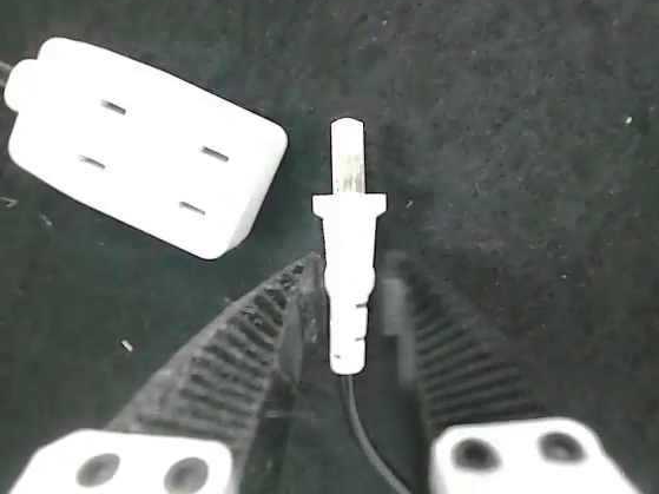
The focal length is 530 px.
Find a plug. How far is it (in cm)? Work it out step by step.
Location: (344, 270)
Endpoints: (349, 118), (349, 374)
Size in the image = 374 - 118 = 256 px
True size: about 5.7 cm
Distance from the camera = focal length * true size / size in the image = 530 * 5.7 / 256 = 11.8 cm
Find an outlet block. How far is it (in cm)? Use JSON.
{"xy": [147, 145], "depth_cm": 10.6}
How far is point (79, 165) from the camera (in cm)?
10.8
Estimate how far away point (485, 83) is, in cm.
12.2
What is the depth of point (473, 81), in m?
0.122
